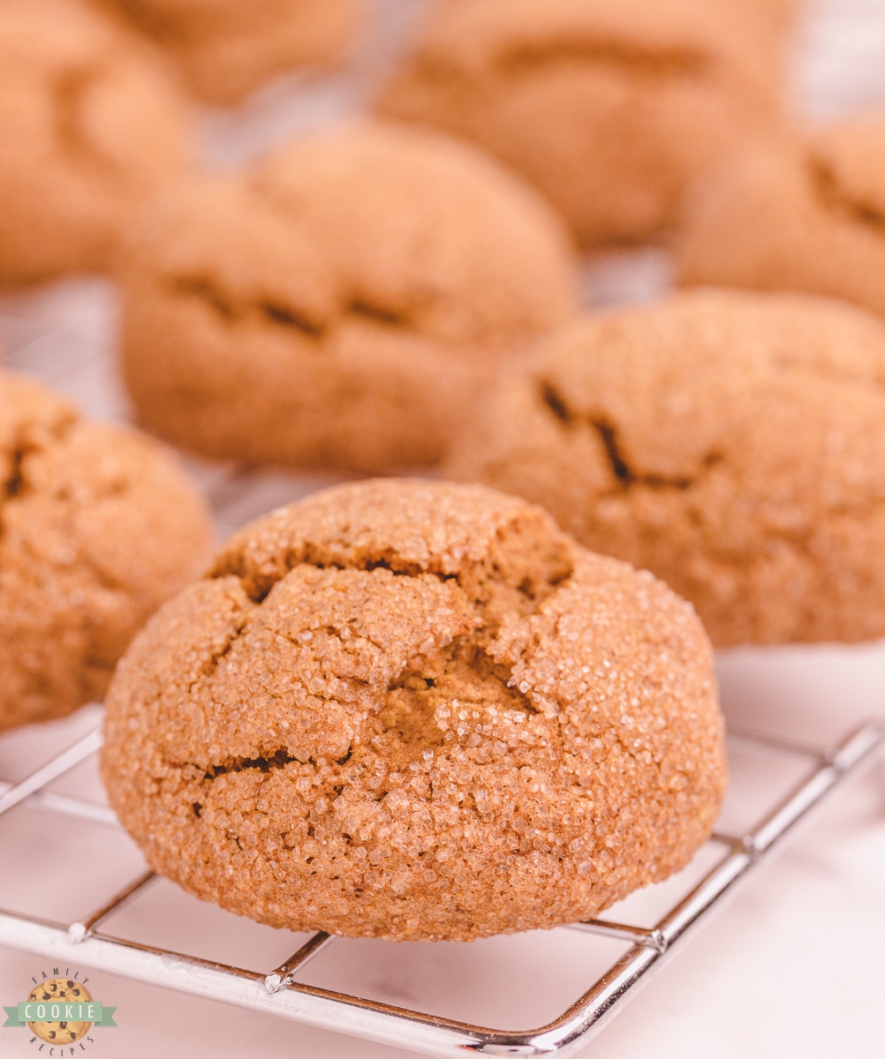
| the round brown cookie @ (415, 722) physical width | 52 mm |
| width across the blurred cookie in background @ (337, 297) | 57 mm |
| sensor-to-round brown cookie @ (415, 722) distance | 194 mm |
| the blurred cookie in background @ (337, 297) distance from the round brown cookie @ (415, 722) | 102 mm |
